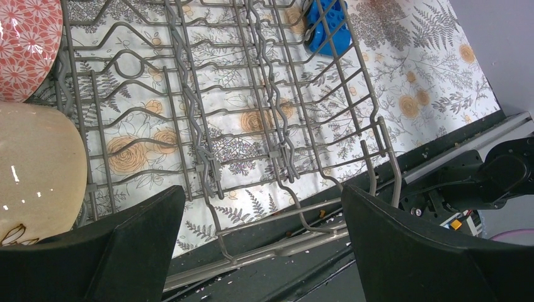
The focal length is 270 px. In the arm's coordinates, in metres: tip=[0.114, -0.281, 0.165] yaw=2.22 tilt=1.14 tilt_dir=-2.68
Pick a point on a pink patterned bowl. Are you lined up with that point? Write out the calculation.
Pink patterned bowl: at (30, 17)
Spot straight below the gripper: (212, 202)
Error right in the picture ≈ -0.148 m
Error up in the picture ≈ 0.121 m
Picture right, in the arm's axes = (cos(yaw), sin(yaw)) = (cos(2.22), sin(2.22)) = (-0.605, 0.797)
Picture up, in the arm's axes = (-sin(yaw), cos(yaw)) = (-0.797, -0.605)
Move = error right × picture right + error up × picture up = -0.148 × (-0.605, 0.797) + 0.121 × (-0.797, -0.605) = (-0.007, -0.191) m
New position = tip + move = (0.114, -0.281) + (-0.007, -0.191) = (0.107, -0.472) m
Distance to move = √((-0.007)² + (-0.191)²) = 0.191 m
Lined up (within 0.02 m)? 0.191 ≥ 0.02, so no
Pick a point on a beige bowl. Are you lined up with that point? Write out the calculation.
Beige bowl: at (43, 162)
Spot straight below the gripper: (212, 202)
Error right in the picture ≈ -0.124 m
Error up in the picture ≈ 0.018 m
Picture right, in the arm's axes = (cos(yaw), sin(yaw)) = (cos(2.22), sin(2.22)) = (-0.605, 0.797)
Picture up, in the arm's axes = (-sin(yaw), cos(yaw)) = (-0.797, -0.605)
Move = error right × picture right + error up × picture up = -0.124 × (-0.605, 0.797) + 0.018 × (-0.797, -0.605) = (0.061, -0.110) m
New position = tip + move = (0.114, -0.281) + (0.061, -0.110) = (0.175, -0.391) m
Distance to move = √(0.061² + (-0.110)²) = 0.126 m
Lined up (within 0.02 m)? 0.126 ≥ 0.02, so no
